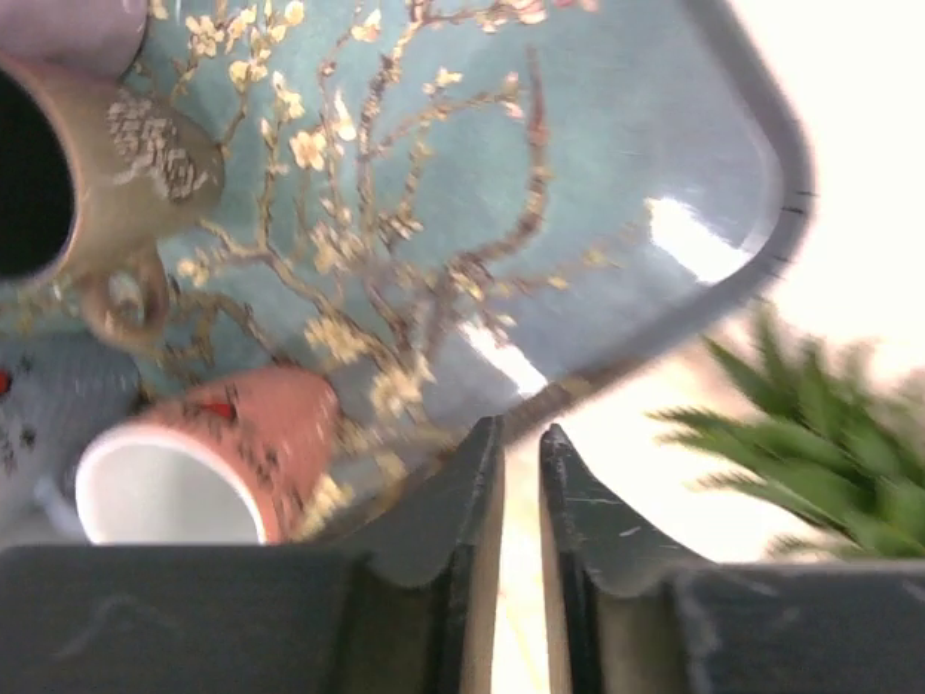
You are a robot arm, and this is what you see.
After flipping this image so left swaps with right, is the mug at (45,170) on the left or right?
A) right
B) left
A)
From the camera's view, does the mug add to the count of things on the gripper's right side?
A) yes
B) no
B)
